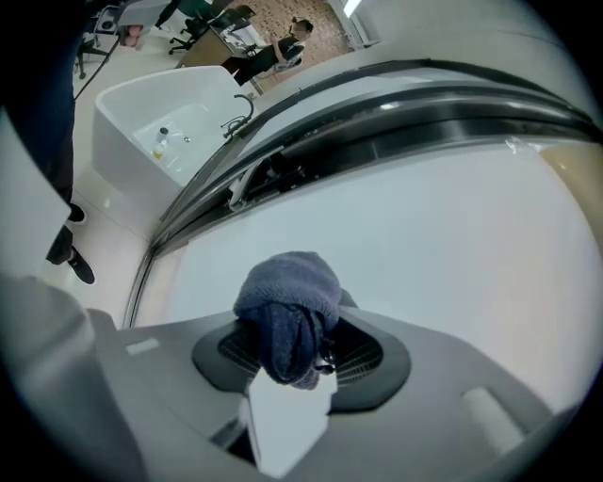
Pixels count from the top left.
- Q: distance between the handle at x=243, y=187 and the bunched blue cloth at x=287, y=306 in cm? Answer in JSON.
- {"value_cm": 15}
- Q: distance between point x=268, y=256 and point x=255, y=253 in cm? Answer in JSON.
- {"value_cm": 3}
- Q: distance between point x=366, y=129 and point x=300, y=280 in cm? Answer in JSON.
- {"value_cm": 24}
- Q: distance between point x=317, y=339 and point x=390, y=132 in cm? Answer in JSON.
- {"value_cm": 28}
